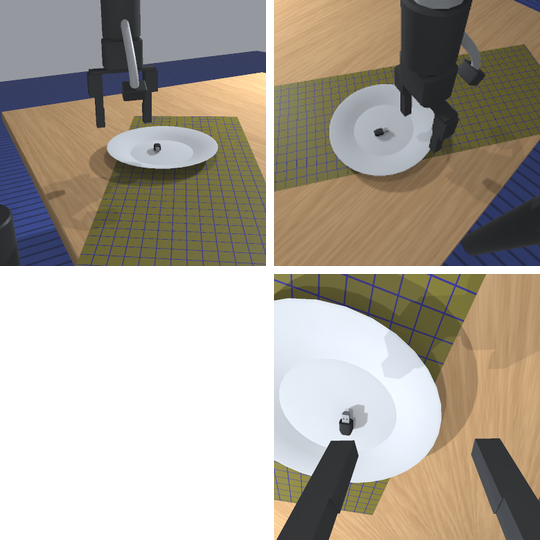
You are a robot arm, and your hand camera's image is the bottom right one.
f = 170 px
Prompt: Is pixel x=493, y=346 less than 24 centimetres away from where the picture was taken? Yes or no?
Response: Yes.

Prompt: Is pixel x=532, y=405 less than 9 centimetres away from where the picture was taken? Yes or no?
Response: No.

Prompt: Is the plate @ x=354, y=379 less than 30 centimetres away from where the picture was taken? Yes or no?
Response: Yes.

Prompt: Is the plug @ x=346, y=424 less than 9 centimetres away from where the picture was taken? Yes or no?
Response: No.

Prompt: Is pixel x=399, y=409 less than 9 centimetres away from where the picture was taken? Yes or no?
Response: No.

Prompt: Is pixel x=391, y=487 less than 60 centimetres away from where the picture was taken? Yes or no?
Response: Yes.

